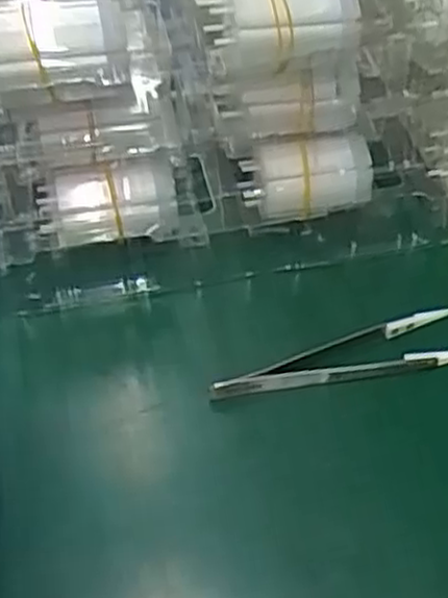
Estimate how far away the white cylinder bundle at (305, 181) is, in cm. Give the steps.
Edge pixels: (252, 192), (373, 174)
Actual size ~ 6.0 cm
Size in the image = sqrt((373 - 252)**2 + (192 - 174)**2) = 122 px
Focal length ~ 800 px
Depth = focal length * actual size / size in the image = 800 * 6.0 / 122 = 39.3 cm
